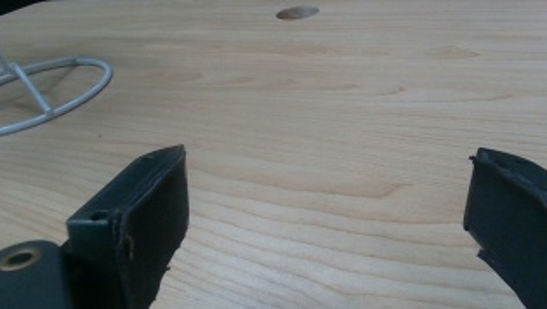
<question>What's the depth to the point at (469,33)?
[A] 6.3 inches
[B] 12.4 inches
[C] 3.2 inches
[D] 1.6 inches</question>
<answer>[B] 12.4 inches</answer>
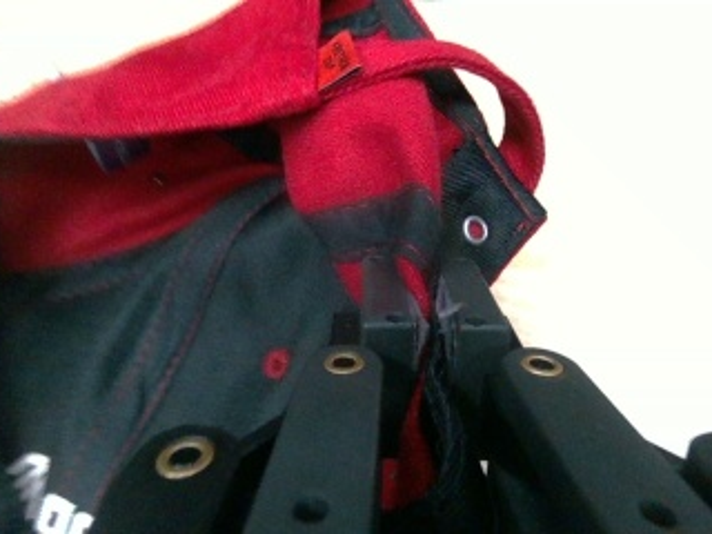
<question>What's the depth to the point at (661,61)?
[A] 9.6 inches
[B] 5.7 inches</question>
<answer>[A] 9.6 inches</answer>
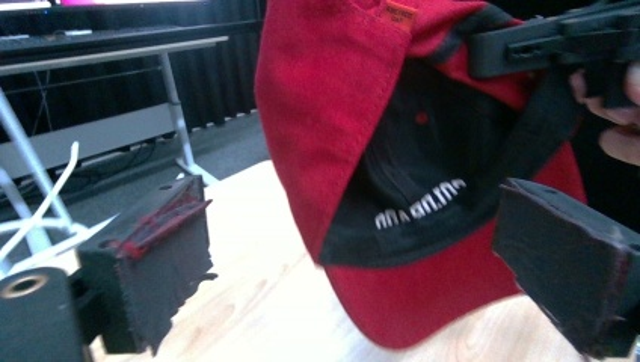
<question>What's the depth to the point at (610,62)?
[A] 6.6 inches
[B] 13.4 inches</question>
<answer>[A] 6.6 inches</answer>
